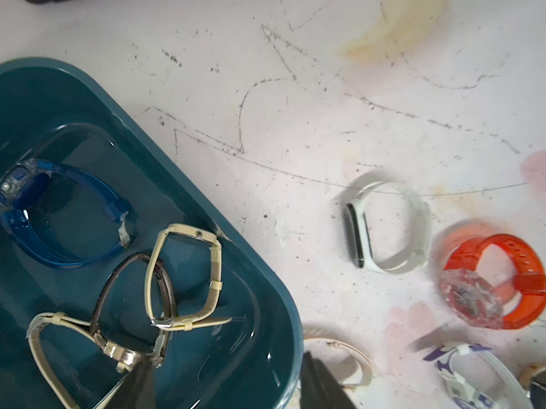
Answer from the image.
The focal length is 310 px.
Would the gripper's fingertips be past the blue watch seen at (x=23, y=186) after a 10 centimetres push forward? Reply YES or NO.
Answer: NO
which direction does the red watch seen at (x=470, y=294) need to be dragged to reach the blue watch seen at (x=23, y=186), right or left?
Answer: left
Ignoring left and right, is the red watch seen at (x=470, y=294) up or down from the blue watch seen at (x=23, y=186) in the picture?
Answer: down
